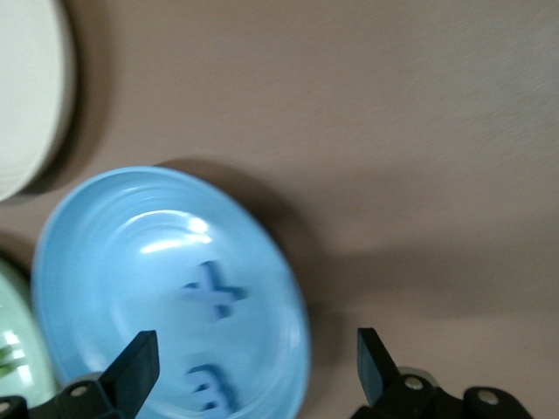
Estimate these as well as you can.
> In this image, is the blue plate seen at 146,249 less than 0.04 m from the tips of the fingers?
No
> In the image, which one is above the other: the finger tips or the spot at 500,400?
The finger tips
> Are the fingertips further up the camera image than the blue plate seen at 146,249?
No
